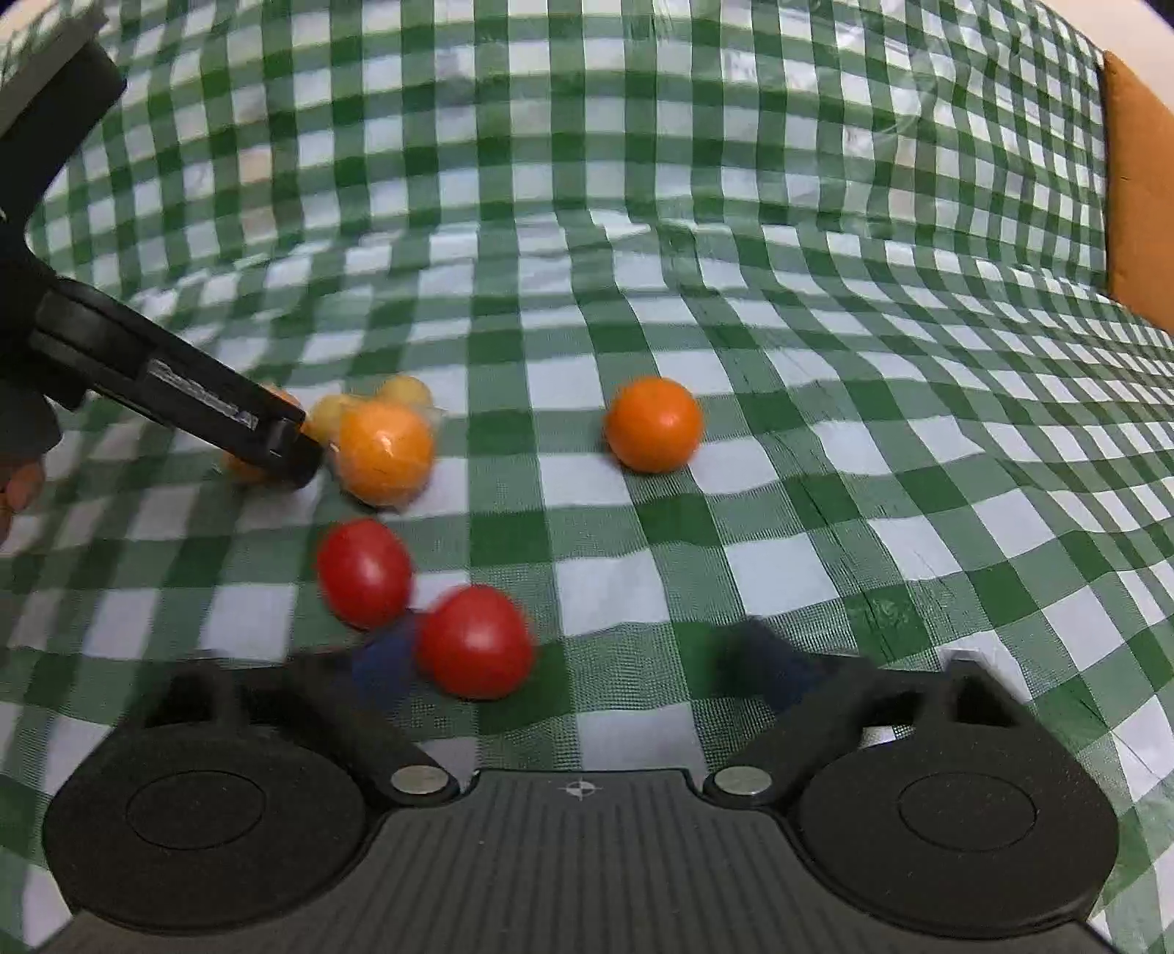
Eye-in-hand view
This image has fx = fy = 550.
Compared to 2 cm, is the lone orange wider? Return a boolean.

true

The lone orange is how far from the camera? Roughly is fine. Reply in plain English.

19 cm, roughly.

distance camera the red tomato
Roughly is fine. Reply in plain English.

Somewhere near 13 cm.

